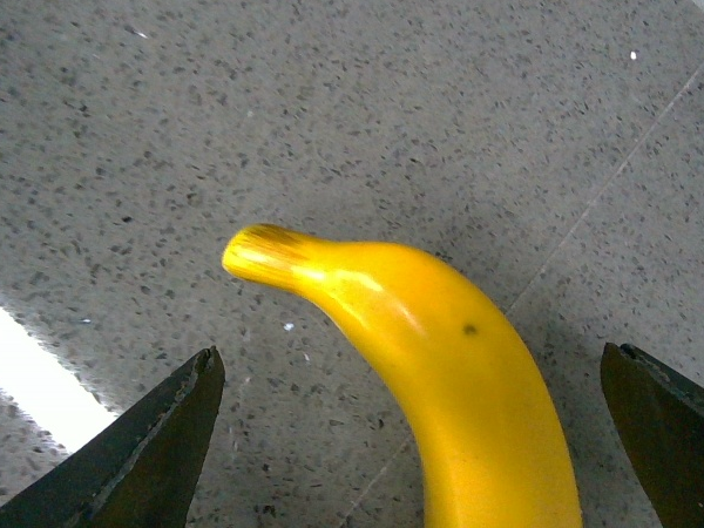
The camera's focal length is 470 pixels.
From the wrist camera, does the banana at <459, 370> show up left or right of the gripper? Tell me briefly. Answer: The lateral correction needed for the banana at <459, 370> is to the right.
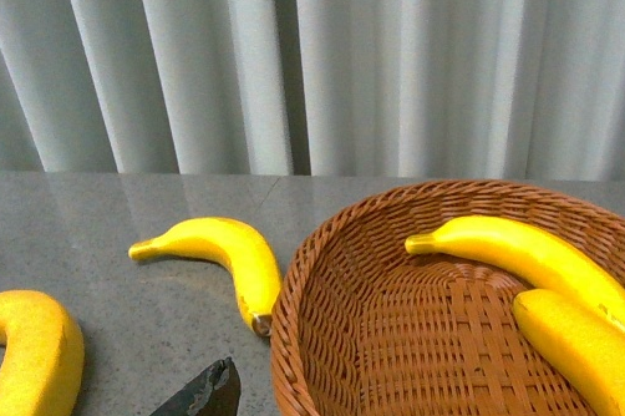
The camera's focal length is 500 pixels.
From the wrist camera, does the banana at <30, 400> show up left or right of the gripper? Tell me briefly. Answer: The lateral correction needed for the banana at <30, 400> is to the left.
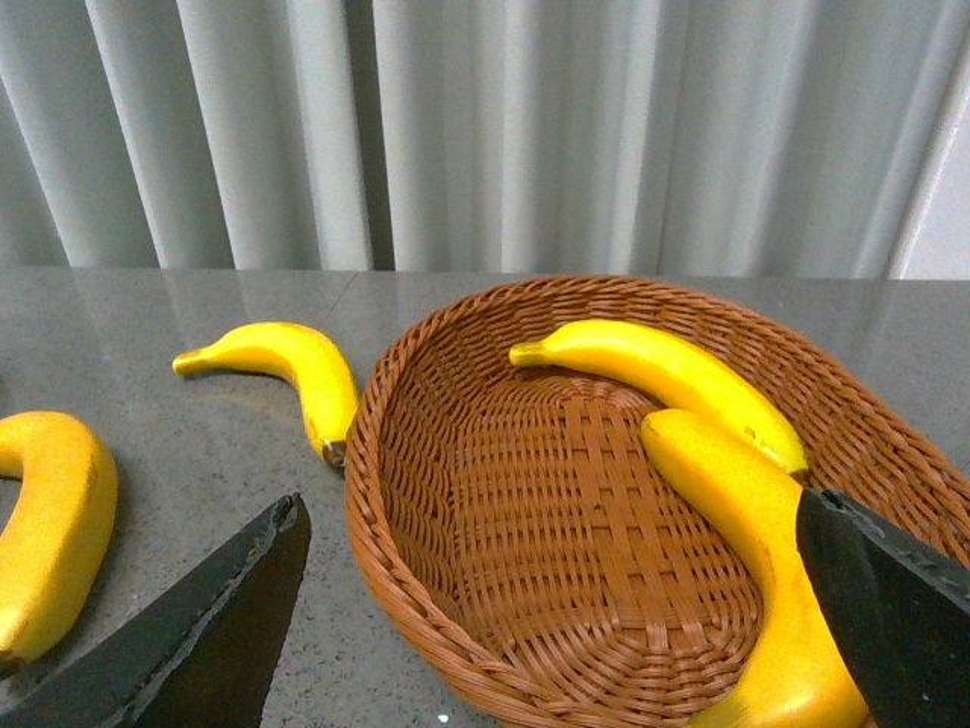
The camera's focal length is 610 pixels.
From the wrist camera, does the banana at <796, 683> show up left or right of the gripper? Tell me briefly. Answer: The lateral correction needed for the banana at <796, 683> is to the right.
